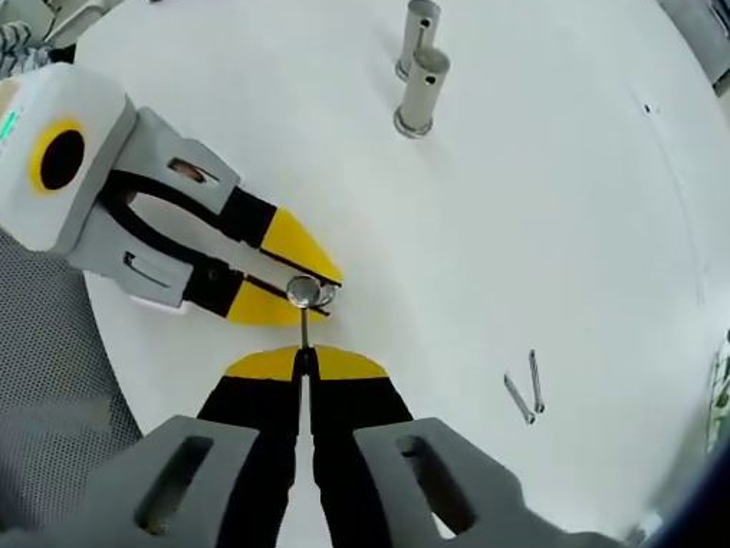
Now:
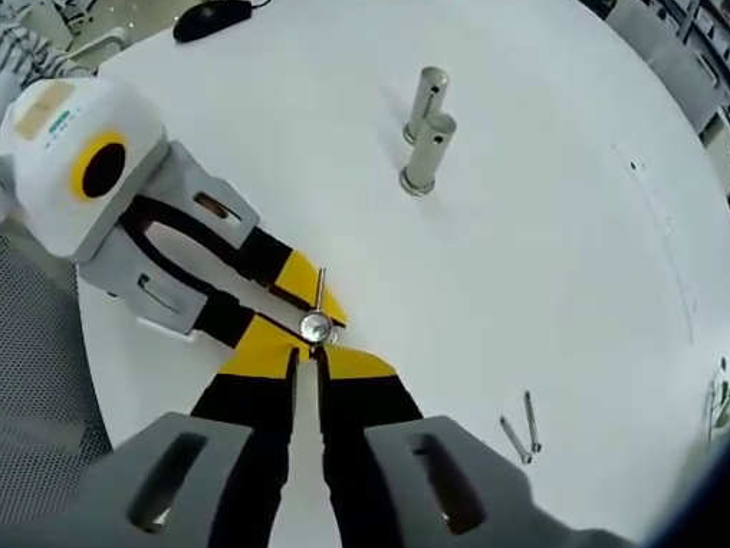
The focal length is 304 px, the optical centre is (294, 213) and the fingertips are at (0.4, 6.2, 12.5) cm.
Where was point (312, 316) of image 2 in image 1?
[300, 282]
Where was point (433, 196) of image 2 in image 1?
[430, 138]
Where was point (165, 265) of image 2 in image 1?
[151, 238]
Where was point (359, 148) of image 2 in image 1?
[348, 89]
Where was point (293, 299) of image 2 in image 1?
[283, 260]
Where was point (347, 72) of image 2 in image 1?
[331, 8]
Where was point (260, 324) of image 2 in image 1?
[249, 289]
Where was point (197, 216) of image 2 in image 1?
[174, 184]
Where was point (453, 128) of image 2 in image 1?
[446, 67]
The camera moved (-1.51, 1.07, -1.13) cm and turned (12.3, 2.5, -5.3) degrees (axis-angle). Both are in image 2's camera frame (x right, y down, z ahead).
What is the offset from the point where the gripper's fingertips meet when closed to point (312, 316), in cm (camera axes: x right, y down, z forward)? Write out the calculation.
Same point in image 1: (300, 282)
Lens distortion: small
With the camera's turn undone = (300, 282) rotated by (-12.3, -2.5, 5.3) degrees = (277, 355)
Parallax in y = 355 - 316 = 39 px
Pixels from centre = 355 - 213 = 142 px
Depth = (focal length * move down - pixels from centre * move ahead) / parallax = (304 * 1.07 - 142 * (-1.13)) / 39 = (325.28 - (-160.46)) / 39 = 485.74 / 39 = 12.5 cm
Right of the camera ≈ 0.8 cm
Down from the camera ≈ 4.4 cm
Offset = (right, down, depth) - fingertips = (0.8, 4.4, 12.5) - (0.4, 6.2, 12.5) = (0.4, -1.8, 0.0) cm
Would closing now pinch that exact spot? maybe
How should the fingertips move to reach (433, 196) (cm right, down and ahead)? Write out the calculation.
Same point in image 1: (430, 138)
Lens distortion: too large to triangulate
Estimated depth ≈ 20.0 cm
Right of the camera ≈ 9.9 cm
Down from the camera ≈ -1.2 cm
Offset = (right, down, depth) - fingertips = (9.9, -1.2, 20.0) - (0.4, 6.2, 12.5) = (9.5, -7.4, 7.5) cm
Would closing now pinch that exact spot? no
